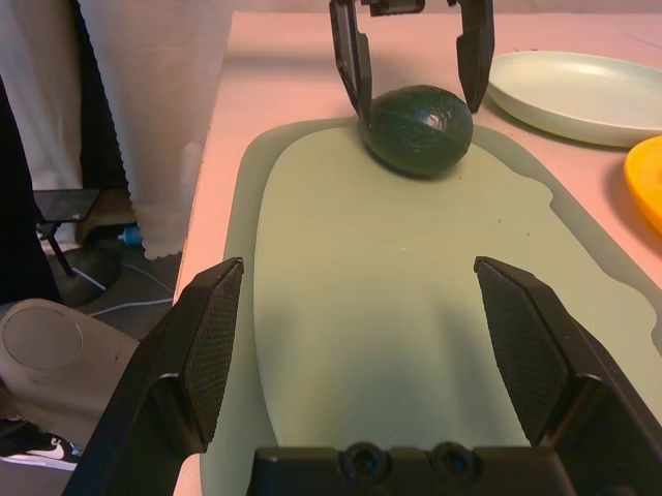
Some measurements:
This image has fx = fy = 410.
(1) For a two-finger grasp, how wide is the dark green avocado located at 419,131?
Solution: 7.2 centimeters.
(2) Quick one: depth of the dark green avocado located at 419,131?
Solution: 26.8 centimeters.
